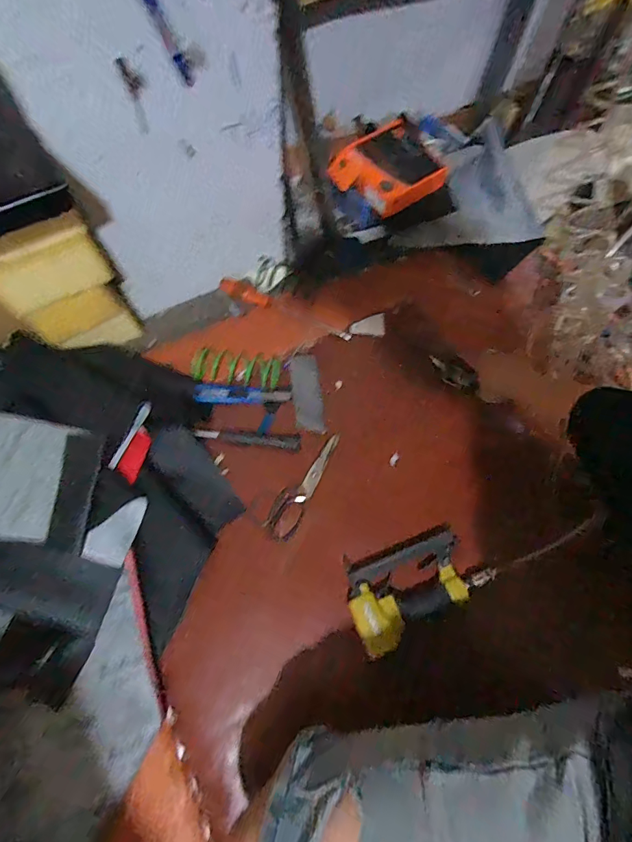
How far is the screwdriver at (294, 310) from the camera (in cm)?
80.3
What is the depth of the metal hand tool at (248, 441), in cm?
69.6
